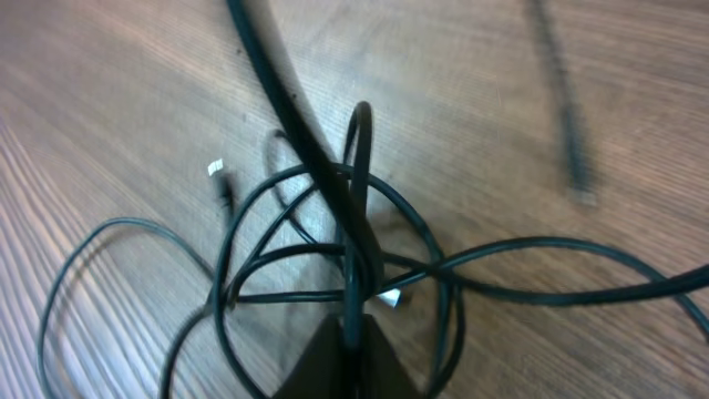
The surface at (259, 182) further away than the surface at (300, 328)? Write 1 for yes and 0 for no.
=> 1
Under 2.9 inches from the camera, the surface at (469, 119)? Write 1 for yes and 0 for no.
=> 0
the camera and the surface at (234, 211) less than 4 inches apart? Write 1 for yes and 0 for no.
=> 0
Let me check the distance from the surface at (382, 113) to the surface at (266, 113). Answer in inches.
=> 2.9 inches
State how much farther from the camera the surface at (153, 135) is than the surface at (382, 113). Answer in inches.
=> 1.9 inches
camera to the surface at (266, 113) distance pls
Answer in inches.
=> 8.8 inches
